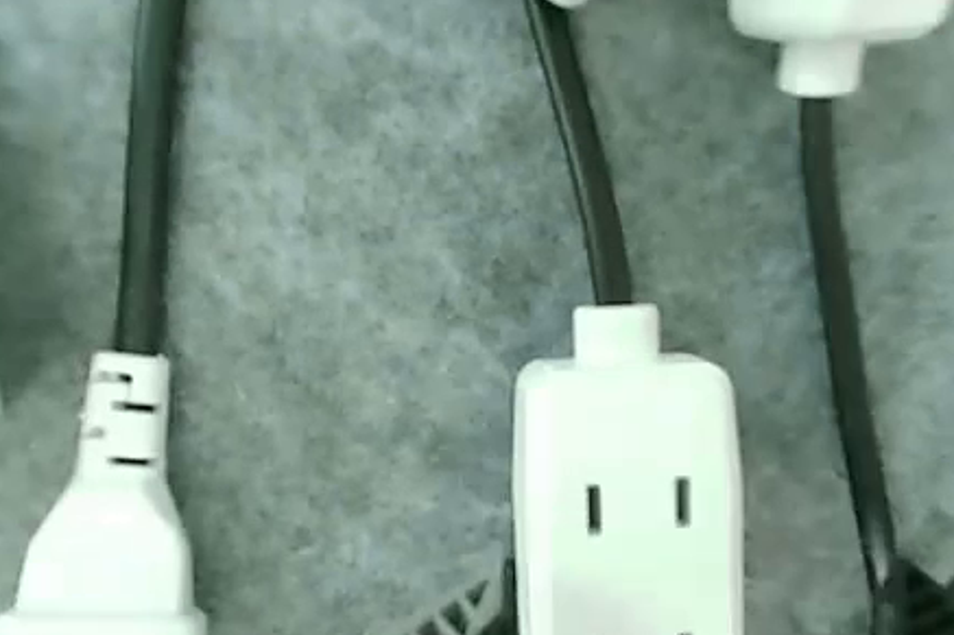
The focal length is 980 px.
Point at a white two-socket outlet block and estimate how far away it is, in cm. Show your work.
Location: (627, 544)
Opposite edges: (515, 519), (744, 511)
Span in the image = √((744 − 515)² + (519 − 511)²) = 229 px
Real span ≈ 3.2 cm
Depth = focal length × real span ÷ span in the image = 980 × 3.2 ÷ 229 = 13.7 cm
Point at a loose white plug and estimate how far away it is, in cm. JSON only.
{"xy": [110, 566], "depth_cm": 12.7}
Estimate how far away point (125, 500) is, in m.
0.128
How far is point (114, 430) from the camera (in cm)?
12.9
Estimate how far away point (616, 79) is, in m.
0.142
